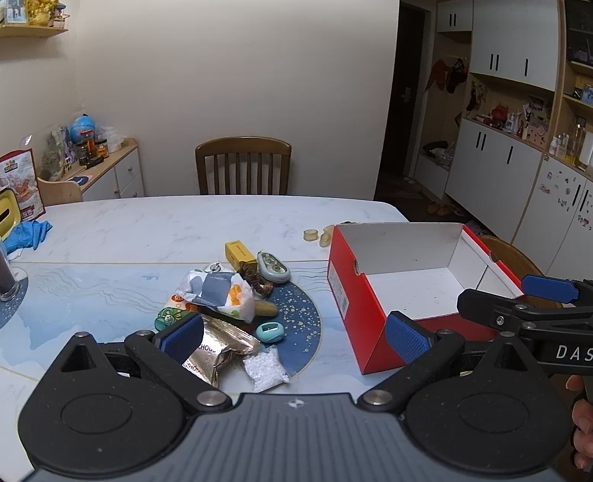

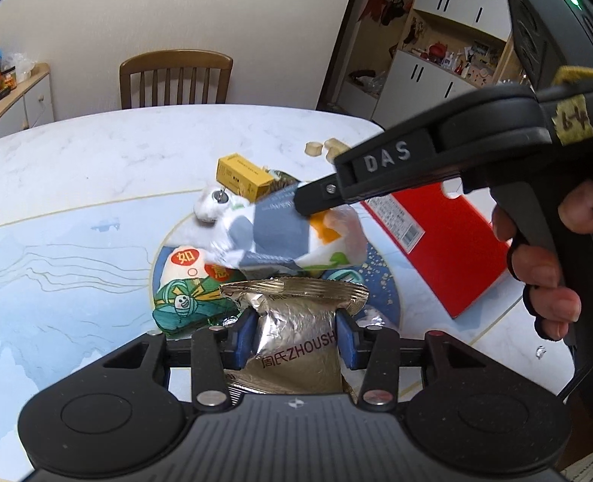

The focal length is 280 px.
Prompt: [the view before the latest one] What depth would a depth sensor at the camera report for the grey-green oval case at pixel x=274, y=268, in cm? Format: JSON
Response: {"estimate_cm": 49.5}

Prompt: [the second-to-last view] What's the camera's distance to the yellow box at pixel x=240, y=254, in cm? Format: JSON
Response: {"estimate_cm": 50.5}

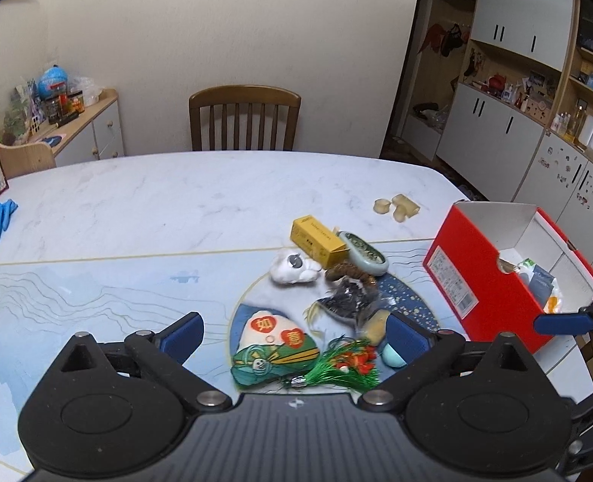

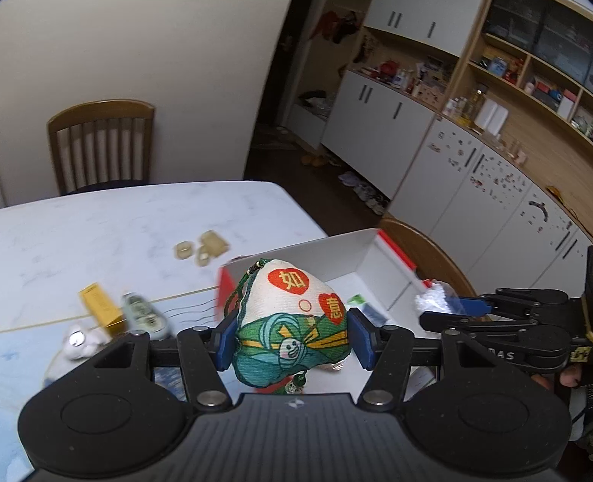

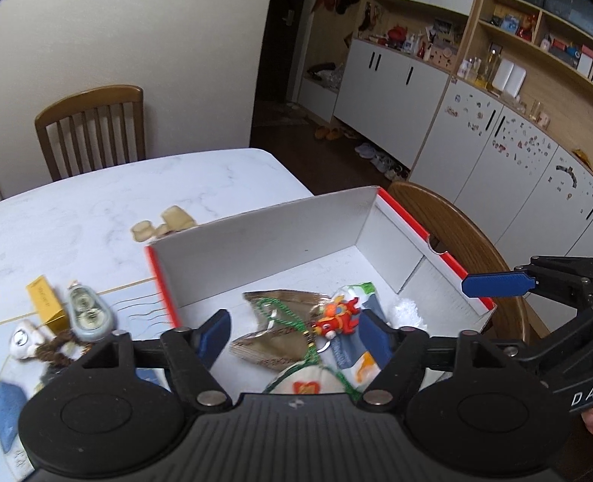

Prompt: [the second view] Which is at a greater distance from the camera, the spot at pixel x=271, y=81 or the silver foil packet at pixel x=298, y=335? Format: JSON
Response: {"estimate": "spot at pixel x=271, y=81"}

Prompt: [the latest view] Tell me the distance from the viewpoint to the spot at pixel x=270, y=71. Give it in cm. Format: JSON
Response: {"estimate_cm": 264.2}

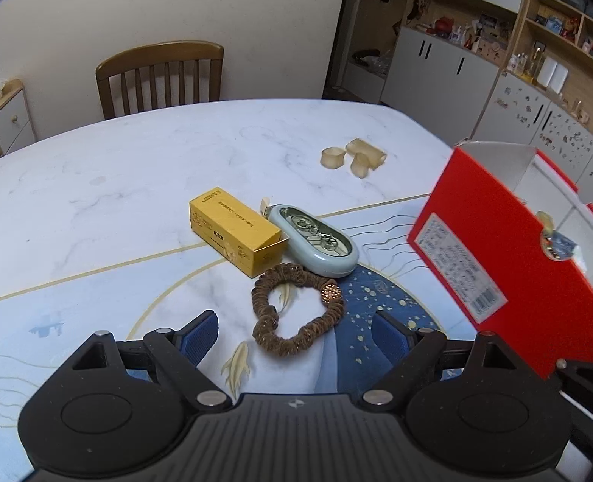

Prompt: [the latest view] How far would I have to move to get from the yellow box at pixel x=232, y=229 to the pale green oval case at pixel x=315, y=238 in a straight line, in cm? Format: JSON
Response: {"estimate_cm": 6.4}

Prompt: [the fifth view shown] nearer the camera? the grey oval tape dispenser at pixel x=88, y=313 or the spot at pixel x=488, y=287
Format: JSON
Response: {"estimate": "spot at pixel x=488, y=287"}

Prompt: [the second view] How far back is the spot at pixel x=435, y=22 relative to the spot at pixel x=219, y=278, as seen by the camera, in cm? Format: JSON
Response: {"estimate_cm": 158.7}

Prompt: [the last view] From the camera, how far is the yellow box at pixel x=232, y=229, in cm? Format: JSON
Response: {"estimate_cm": 19.7}

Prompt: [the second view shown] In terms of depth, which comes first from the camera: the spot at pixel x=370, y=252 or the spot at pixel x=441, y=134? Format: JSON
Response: {"estimate": "spot at pixel x=441, y=134"}

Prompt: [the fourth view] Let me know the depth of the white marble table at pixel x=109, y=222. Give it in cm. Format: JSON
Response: {"estimate_cm": 44.3}

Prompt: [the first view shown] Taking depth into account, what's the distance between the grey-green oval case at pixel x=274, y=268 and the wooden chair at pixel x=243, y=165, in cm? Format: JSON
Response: {"estimate_cm": 99.3}

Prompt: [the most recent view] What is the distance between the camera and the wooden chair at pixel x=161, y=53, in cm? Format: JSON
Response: {"estimate_cm": 73.0}

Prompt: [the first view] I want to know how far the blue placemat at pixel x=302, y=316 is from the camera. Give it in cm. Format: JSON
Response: {"estimate_cm": 43.2}

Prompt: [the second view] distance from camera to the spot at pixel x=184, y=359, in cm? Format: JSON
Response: {"estimate_cm": 8.8}

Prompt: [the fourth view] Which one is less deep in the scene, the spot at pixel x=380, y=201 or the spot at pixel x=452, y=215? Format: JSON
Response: {"estimate": "spot at pixel x=452, y=215"}

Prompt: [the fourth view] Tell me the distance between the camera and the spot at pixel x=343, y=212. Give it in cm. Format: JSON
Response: {"estimate_cm": 221.1}

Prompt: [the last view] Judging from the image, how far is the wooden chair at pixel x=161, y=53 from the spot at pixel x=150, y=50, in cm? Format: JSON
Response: {"estimate_cm": 4.2}

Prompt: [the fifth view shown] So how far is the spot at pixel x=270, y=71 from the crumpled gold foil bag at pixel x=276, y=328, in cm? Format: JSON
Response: {"estimate_cm": 305.4}

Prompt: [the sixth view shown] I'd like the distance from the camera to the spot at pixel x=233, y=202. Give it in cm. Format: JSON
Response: {"estimate_cm": 21.5}

